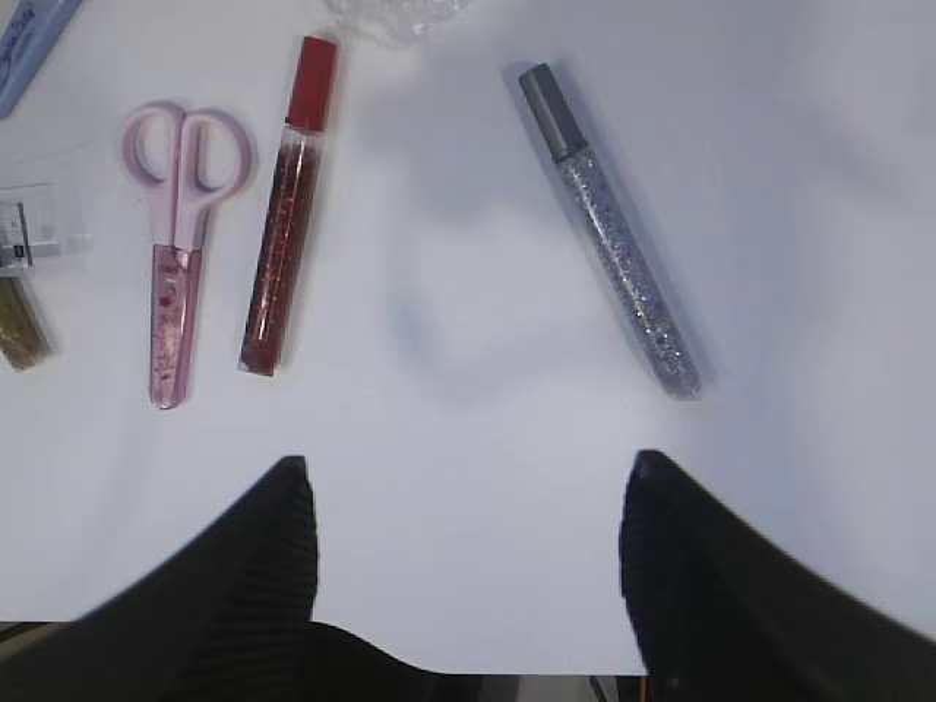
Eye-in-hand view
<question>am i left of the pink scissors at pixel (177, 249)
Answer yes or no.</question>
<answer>No.</answer>
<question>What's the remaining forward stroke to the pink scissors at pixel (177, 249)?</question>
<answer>0.177 m.</answer>
